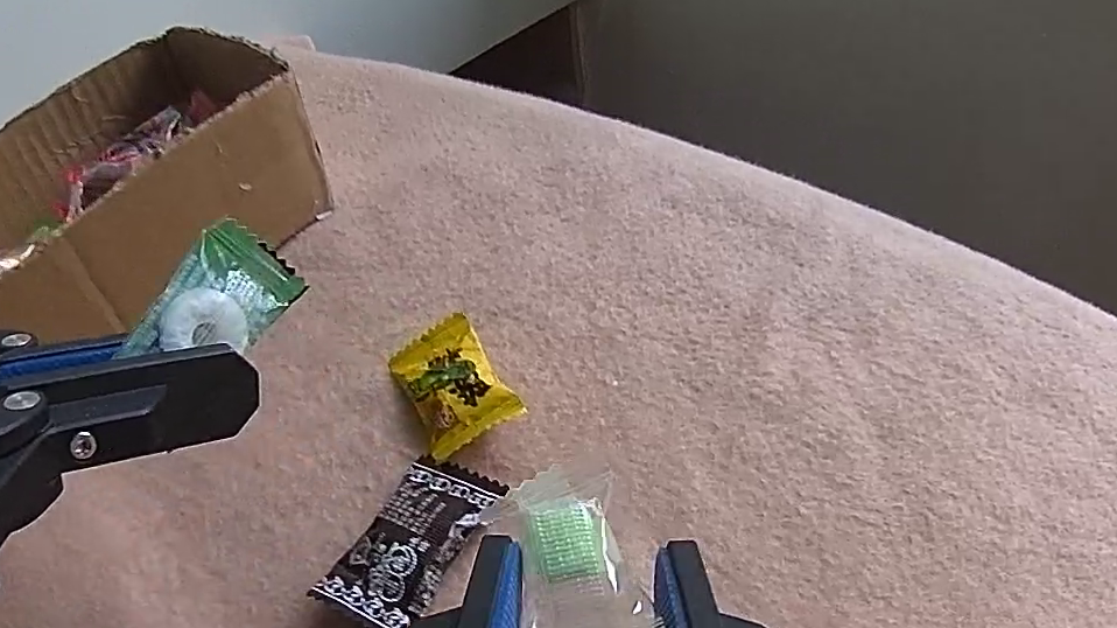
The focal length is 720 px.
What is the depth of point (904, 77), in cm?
58.1
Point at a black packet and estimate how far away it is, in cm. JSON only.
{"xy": [384, 580], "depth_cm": 16.2}
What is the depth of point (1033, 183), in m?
0.559
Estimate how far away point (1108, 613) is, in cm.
14.1
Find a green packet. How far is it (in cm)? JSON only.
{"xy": [234, 285], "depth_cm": 12.9}
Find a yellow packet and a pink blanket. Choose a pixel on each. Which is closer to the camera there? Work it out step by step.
Yellow packet: at (442, 370), depth ≈ 20.1 cm
Pink blanket: at (979, 502), depth ≈ 16.7 cm
Depths: 16.7 < 20.1
Closer to the camera: pink blanket
